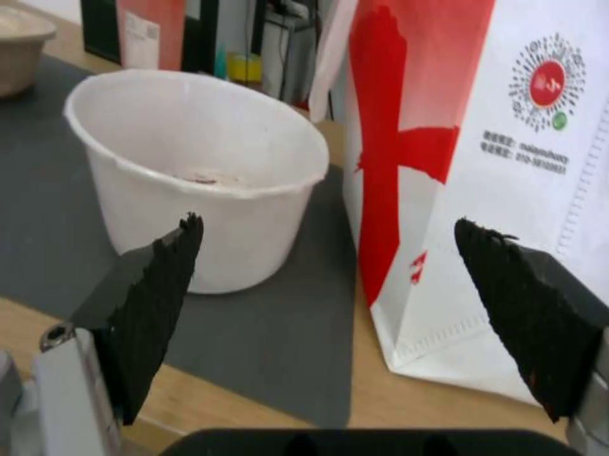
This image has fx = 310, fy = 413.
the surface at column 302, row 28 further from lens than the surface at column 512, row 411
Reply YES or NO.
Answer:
YES
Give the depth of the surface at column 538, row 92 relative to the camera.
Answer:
20.2cm
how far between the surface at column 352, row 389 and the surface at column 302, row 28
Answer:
211.1cm
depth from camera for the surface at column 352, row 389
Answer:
25.2cm
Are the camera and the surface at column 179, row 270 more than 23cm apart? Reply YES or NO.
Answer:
NO
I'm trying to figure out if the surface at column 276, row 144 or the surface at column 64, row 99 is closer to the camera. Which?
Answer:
The surface at column 276, row 144
